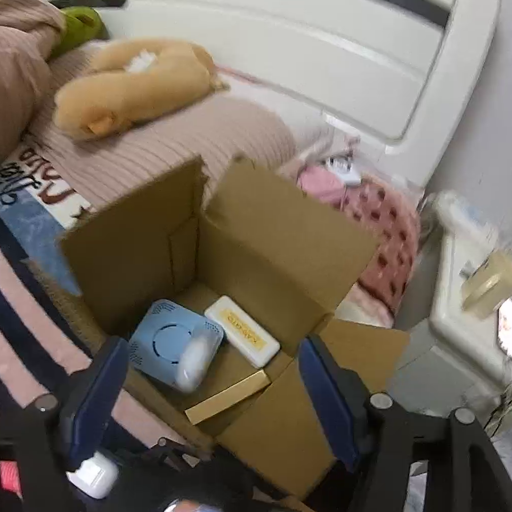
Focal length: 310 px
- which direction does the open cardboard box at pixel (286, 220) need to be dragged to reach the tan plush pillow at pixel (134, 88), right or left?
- left
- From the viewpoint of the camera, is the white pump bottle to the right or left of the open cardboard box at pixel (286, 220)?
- left
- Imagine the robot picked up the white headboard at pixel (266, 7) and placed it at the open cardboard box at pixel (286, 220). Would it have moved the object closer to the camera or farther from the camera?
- closer
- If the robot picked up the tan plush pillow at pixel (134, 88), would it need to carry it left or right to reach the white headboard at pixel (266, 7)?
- right
